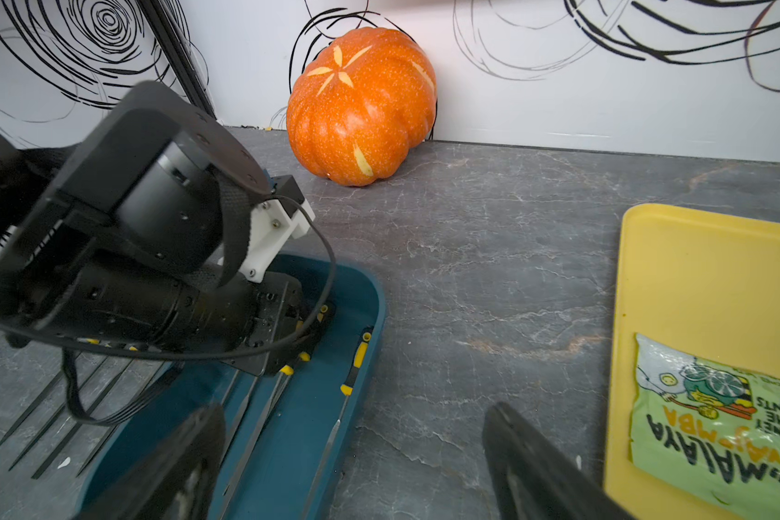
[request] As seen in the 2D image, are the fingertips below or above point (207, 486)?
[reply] above
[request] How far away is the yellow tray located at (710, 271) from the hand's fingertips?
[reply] 15.1 inches
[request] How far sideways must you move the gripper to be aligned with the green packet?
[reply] right: 9.6 inches
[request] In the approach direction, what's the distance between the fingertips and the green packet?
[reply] 2.9 inches
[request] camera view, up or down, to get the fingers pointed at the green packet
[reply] down
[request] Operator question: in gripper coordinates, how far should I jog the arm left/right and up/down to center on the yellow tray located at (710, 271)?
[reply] right: 13.0 inches, then down: 2.4 inches
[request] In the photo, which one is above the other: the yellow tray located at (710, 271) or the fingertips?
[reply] the yellow tray located at (710, 271)
